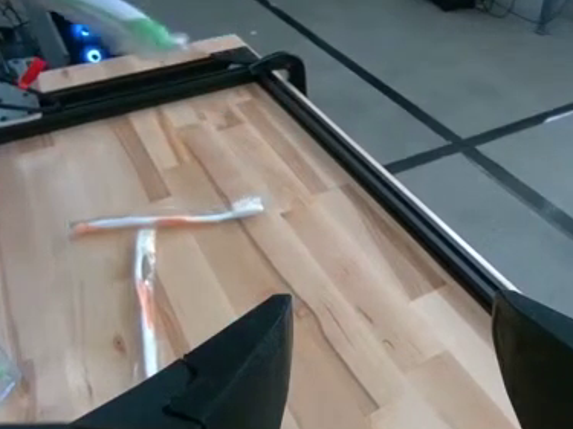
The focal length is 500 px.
How far away from the viewer does the spot at pixel (433, 54) sit? In centimetres, please.
277.6 cm
Quick one: depth of the spot at pixel (61, 267)? In centimetres, please.
48.4 cm
Distance from camera: which is greater, the spot at pixel (246, 332) or the spot at pixel (449, 423)?
the spot at pixel (449, 423)
